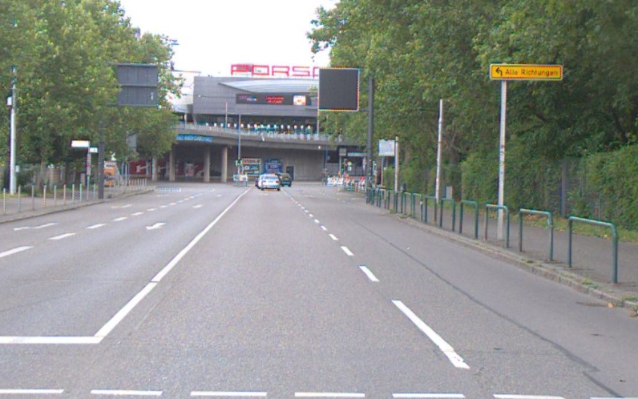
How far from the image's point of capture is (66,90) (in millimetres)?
69233

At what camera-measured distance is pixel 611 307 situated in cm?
1662

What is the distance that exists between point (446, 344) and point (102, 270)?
947 cm

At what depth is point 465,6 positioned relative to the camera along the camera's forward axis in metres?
44.8

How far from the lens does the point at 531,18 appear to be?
3386cm

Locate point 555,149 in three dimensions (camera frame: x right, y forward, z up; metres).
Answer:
(8.68, 47.38, 1.76)

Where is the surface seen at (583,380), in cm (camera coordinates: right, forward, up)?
(206, 1012, -134)

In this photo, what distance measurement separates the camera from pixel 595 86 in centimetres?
4179

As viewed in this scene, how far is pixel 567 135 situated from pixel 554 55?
337 centimetres

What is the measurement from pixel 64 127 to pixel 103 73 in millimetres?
6039

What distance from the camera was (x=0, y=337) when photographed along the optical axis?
476 inches

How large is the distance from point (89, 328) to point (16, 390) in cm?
379

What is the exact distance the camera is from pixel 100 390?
30.6ft

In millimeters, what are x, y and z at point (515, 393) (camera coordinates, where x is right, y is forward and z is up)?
(1420, 9364, -1336)

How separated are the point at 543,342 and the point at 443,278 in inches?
319

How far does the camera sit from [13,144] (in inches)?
2719

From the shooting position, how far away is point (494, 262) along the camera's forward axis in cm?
2466
